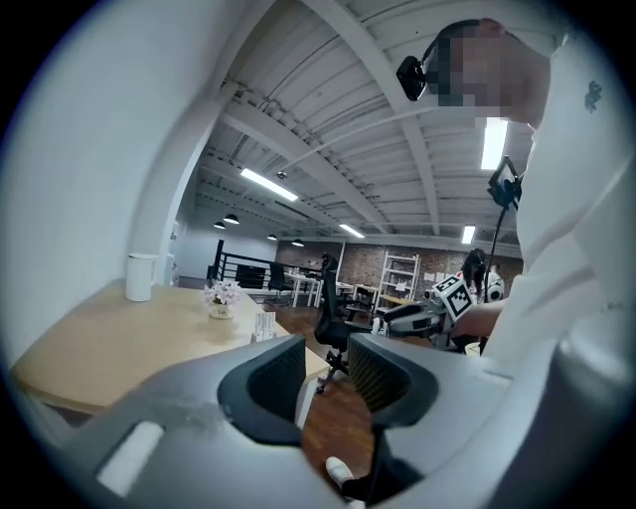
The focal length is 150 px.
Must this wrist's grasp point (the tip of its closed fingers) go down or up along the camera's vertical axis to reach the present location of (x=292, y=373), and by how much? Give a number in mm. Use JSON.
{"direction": "down", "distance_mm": 23}

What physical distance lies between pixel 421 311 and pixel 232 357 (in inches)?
14.98

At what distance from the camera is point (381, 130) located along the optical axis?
5.349 feet

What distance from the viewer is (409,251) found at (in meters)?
4.33

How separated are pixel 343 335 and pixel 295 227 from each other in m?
4.23

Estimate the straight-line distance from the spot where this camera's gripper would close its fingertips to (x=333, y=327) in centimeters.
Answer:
140.8

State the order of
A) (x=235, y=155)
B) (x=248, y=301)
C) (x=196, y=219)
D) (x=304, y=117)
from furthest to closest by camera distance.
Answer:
(x=196, y=219)
(x=235, y=155)
(x=304, y=117)
(x=248, y=301)

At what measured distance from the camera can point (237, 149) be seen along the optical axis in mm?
2318

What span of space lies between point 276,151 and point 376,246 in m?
4.05

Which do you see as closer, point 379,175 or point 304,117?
point 304,117

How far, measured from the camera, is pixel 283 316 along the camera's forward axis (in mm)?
2912

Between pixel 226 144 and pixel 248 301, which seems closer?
pixel 248 301

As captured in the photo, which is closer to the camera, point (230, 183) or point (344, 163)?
point (344, 163)

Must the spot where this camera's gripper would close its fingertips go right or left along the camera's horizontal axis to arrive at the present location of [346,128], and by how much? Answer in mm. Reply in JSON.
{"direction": "right", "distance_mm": 339}

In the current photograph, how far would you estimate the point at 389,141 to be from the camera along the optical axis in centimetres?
177.6

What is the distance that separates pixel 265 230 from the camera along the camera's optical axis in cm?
487.9

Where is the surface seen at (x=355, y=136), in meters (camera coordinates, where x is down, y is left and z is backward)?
(-1.777, -0.501, -1.844)

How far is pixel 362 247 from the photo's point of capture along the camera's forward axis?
5.09m

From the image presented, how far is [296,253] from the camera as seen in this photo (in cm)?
499.5

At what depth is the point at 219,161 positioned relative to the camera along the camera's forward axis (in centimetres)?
262.9

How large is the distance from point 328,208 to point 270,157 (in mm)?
2235

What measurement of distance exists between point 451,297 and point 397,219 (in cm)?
445.4

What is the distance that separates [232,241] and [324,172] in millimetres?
3636

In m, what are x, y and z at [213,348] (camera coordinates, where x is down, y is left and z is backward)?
(0.335, 0.395, -0.429)

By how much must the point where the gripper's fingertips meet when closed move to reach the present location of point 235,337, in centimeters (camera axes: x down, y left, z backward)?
(29.1, 37.6, -43.6)

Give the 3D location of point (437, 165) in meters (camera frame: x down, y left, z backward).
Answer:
(-1.496, -1.900, -1.867)

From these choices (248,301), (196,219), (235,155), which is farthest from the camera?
(196,219)
